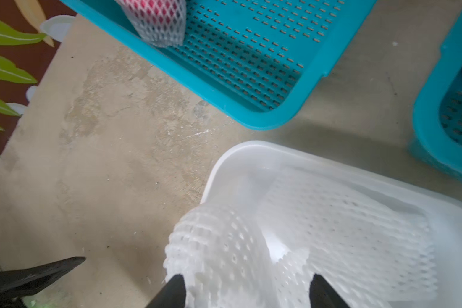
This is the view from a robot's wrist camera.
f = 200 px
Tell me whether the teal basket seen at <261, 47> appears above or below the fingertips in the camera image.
above
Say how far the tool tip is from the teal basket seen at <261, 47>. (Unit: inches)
11.0
